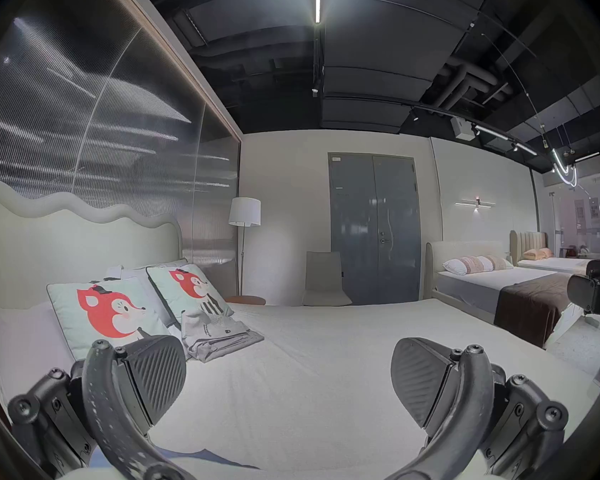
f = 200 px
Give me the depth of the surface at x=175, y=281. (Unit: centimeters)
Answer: approx. 85.4 cm
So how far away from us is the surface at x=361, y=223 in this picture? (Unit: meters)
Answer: approx. 2.887 m
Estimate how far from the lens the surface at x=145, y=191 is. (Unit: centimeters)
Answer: approx. 107.9 cm
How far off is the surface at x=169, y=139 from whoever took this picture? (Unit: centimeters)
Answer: approx. 129.9 cm
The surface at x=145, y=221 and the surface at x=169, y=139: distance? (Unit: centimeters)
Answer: approx. 76.7 cm
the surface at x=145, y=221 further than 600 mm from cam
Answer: yes
